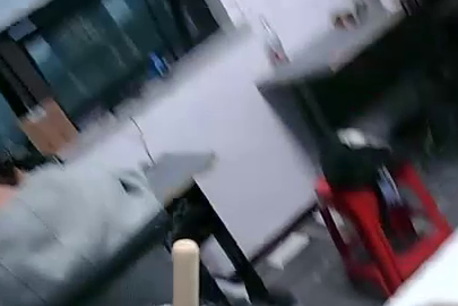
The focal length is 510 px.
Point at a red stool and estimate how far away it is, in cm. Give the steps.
Position in the image: (371, 260)
Opposite edges: (335, 245), (434, 202)
Apparent size = sqrt((434 - 335)^2 + (245 - 202)^2) = 108 px
Real size: about 39.5 cm
Distance = focal length * real size / apparent size = 510 * 39.5 / 108 = 186.5 cm
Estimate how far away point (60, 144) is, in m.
2.175
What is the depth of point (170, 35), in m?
2.417
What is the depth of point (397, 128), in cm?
265.7
